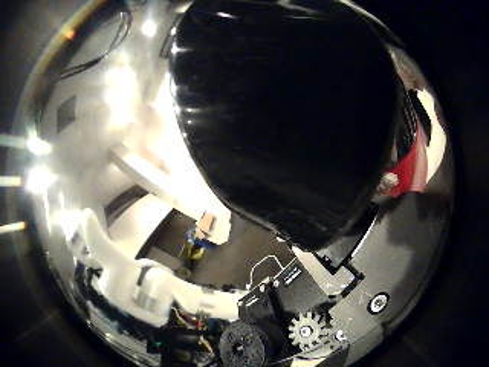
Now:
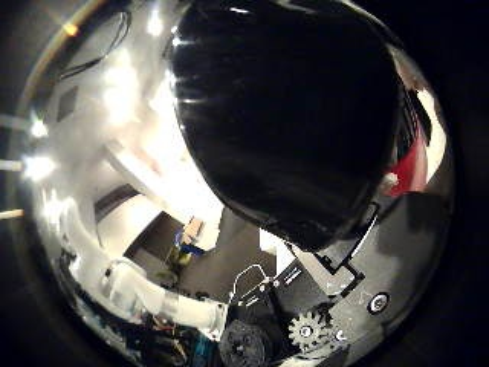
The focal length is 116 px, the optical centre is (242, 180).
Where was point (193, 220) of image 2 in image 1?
[205, 216]
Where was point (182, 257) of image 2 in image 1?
[195, 252]
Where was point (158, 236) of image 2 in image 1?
[170, 233]
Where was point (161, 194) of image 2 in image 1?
[171, 193]
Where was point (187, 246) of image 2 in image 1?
[199, 242]
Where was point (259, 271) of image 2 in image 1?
[274, 262]
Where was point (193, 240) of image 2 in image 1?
[206, 235]
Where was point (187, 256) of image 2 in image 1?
[200, 251]
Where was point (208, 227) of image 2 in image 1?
[220, 221]
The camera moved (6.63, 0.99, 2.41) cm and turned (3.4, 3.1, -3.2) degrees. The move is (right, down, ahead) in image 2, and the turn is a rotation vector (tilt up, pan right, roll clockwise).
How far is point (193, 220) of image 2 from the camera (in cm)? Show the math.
Same point in image 1: (205, 216)
Lens distortion: small
Without the rotation = (205, 216) rotated by (-3.4, -3.1, 3.2) degrees = (195, 222)
Parallax in x = 195 − 193 = 2 px, too small to triangulate
Depth by eye ≈ 234.2 cm
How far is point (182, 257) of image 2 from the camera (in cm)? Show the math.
Same point in image 1: (195, 252)
Lens distortion: too large to triangulate
Depth by eye ≈ 292.5 cm
